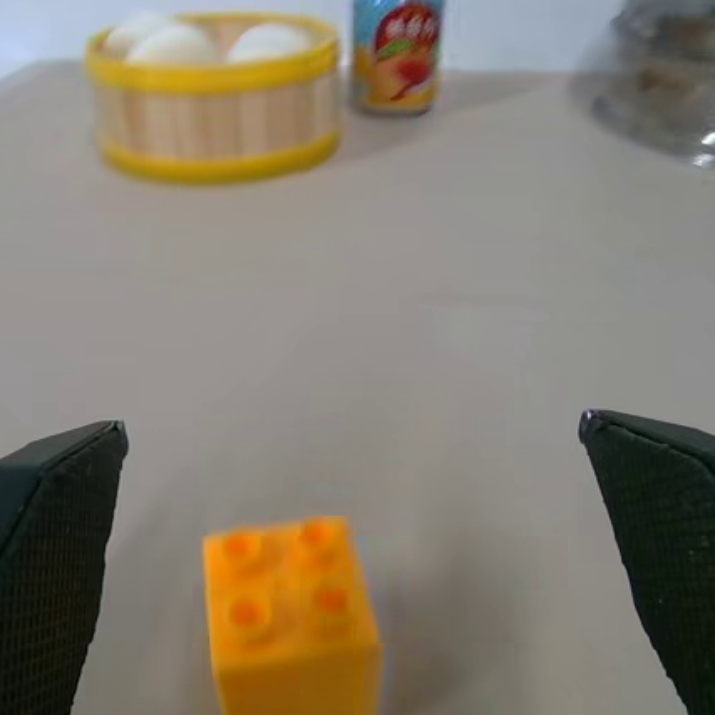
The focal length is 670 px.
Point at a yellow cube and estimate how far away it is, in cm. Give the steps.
Location: (292, 632)
Edge pixels: (209, 648), (374, 619)
Span in pixels = √((374 - 209)² + (648 - 619)²) = 168 px
True span ≈ 3.2 cm
Depth = focal length × true span / span in pixels = 670 × 3.2 / 168 = 12.8 cm
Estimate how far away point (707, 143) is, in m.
0.401
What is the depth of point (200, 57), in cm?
39.7
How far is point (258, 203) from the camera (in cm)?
38.9
